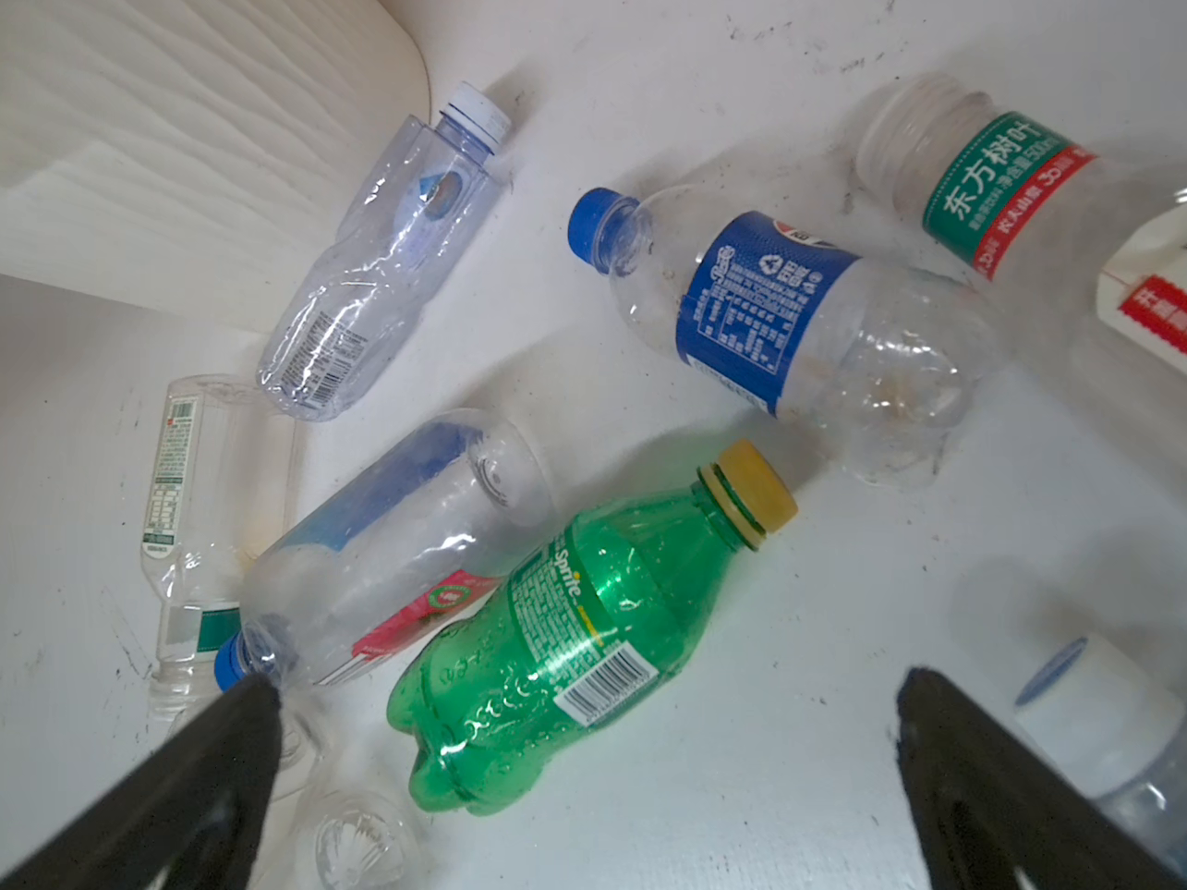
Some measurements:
What length does the green bottle at pixel <590, 626> have?
A) 16.4 cm
B) 31.8 cm
Answer: A
